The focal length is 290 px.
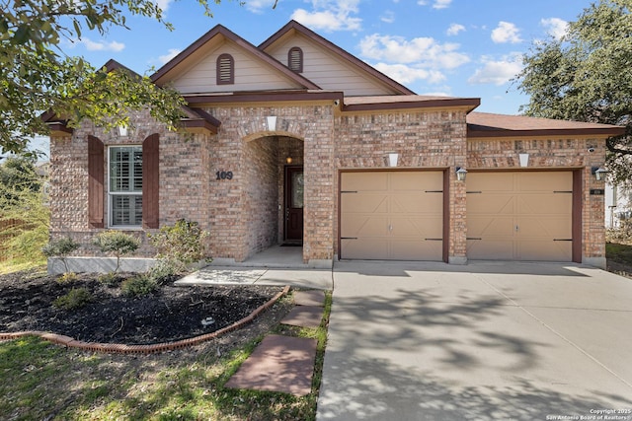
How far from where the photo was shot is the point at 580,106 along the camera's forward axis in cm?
880

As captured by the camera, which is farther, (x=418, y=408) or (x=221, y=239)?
(x=221, y=239)

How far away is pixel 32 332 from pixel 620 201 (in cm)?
2150

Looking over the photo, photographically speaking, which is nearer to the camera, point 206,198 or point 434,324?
point 434,324

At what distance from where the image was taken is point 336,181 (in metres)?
7.26

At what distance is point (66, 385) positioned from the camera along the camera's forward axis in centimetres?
249

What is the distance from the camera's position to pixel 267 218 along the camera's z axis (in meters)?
8.58

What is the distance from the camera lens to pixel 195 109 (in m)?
6.72

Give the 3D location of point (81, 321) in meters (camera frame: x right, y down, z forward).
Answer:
(-3.08, 1.46, 3.74)

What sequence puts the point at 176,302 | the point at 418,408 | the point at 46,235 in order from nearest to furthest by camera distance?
the point at 418,408 < the point at 176,302 < the point at 46,235

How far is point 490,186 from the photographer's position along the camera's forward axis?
7.46m

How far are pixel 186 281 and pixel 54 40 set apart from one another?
4.19 m

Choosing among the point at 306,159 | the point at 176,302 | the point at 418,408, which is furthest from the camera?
the point at 306,159

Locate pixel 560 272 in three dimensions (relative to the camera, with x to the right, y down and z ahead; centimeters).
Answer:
(530, 135, 618)

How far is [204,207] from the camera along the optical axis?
21.1ft

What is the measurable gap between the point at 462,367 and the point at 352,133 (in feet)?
18.1

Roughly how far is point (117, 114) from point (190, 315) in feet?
10.7

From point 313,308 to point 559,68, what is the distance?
37.2 feet

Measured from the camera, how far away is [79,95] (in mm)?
3678

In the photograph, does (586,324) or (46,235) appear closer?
(586,324)

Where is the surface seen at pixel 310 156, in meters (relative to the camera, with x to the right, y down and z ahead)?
(-0.12, -1.22, 6.40)

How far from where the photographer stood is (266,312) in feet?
13.2

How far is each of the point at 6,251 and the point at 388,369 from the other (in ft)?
36.3
